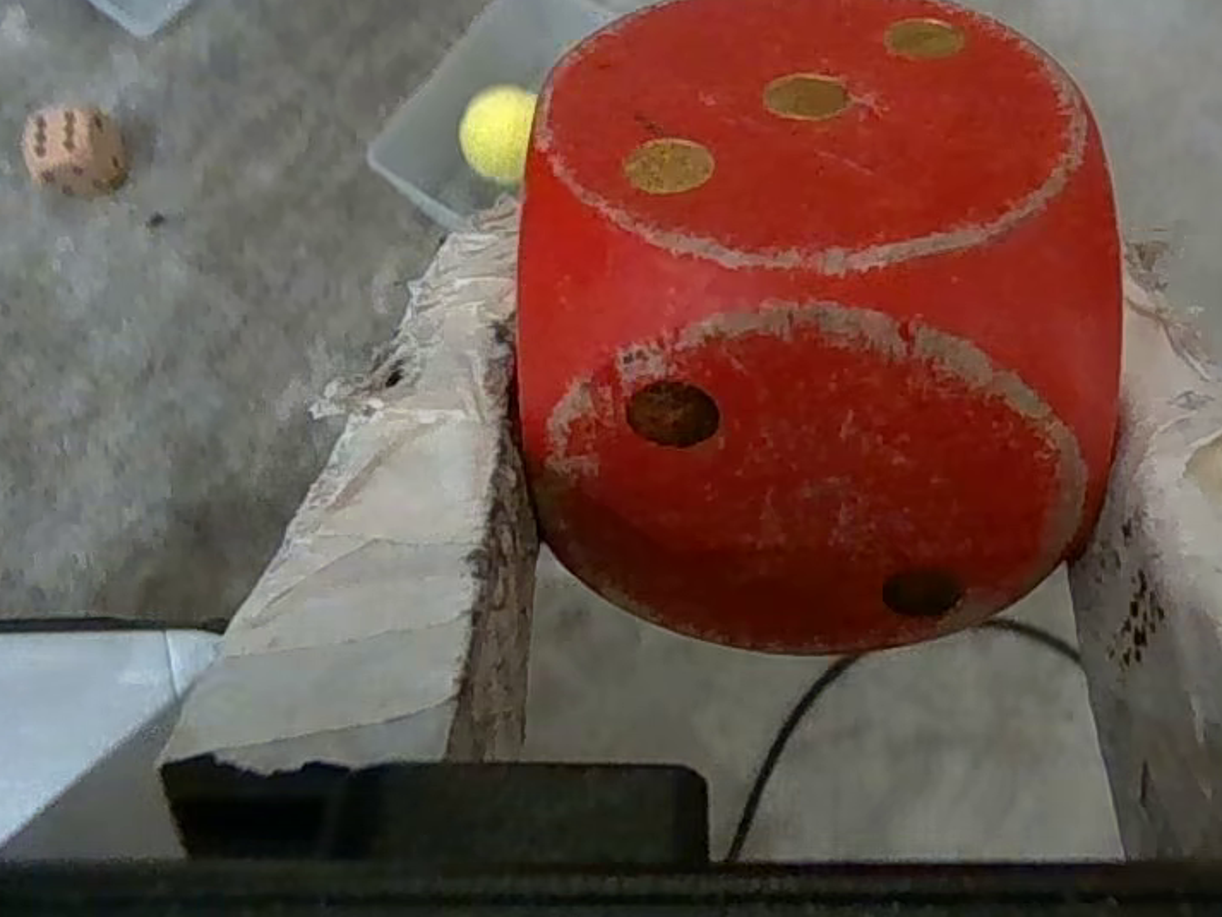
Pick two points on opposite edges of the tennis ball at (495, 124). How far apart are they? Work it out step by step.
Real size ≈ 6.5 cm
Edges: (485, 177), (504, 85)
Size in the image = √((504 − 485)² + (177 − 85)²) = 94 px
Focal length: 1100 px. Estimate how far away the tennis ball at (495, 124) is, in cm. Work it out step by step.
Distance = focal length × real size / size in the image = 1100 × 6.5 / 94 = 76.1 cm
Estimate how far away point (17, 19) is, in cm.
88.8
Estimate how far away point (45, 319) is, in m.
0.788
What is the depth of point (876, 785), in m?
0.642
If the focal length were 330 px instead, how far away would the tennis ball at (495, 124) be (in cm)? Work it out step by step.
Distance = focal length × real size / size in the image = 330 × 6.5 / 94 = 22.8 cm
